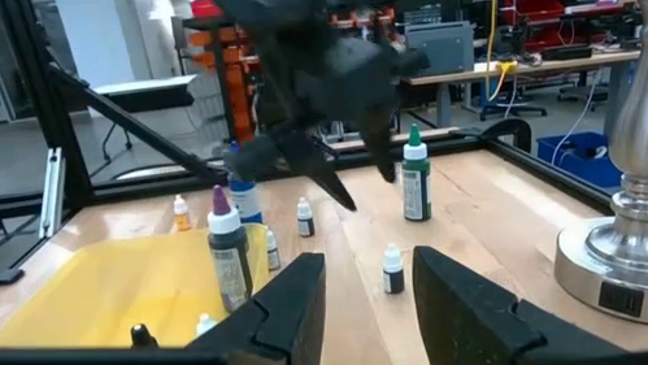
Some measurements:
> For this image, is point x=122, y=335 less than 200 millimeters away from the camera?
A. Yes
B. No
B. No
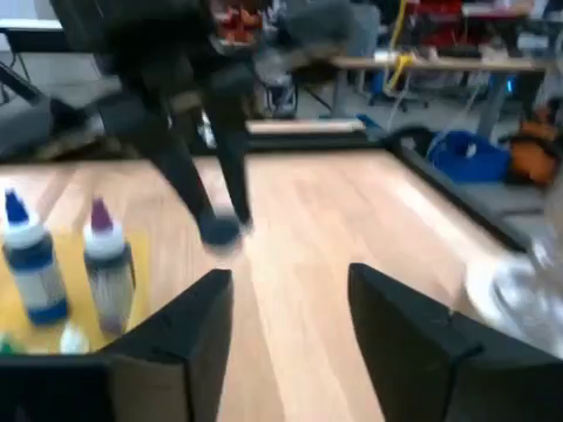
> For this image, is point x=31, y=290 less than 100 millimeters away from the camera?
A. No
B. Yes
A. No
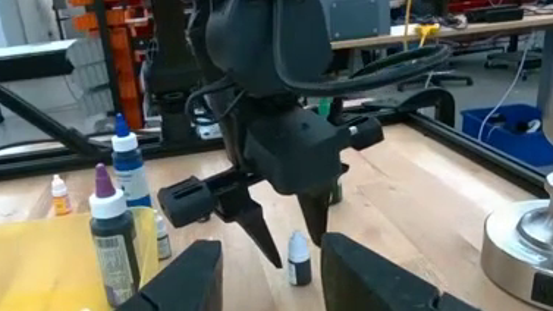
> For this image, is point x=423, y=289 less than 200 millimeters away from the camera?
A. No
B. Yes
B. Yes
